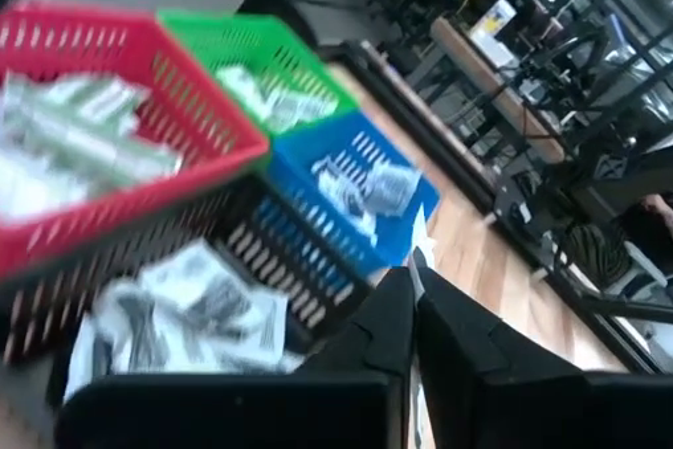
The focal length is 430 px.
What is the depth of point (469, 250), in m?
0.510
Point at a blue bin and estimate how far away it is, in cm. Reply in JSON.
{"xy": [346, 133], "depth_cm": 39.7}
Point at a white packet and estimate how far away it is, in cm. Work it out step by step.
Pixel: (192, 282)
Edges: (168, 258), (243, 333)
Apparent size = √((243 - 168)² + (333 - 258)²) = 106 px
Physical size ≈ 5.3 cm
Distance = focal length × physical size / apparent size = 430 × 5.3 / 106 = 21.5 cm
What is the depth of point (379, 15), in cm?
441.1
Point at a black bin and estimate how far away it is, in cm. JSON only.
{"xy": [13, 325], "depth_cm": 14.2}
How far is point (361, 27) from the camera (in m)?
3.852
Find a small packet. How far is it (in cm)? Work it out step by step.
Pixel: (392, 179)
Edges: (381, 214), (397, 166)
Apparent size = √((397 - 381)² + (214 - 166)²) = 51 px
Physical size ≈ 4.8 cm
Distance = focal length × physical size / apparent size = 430 × 4.8 / 51 = 40.5 cm
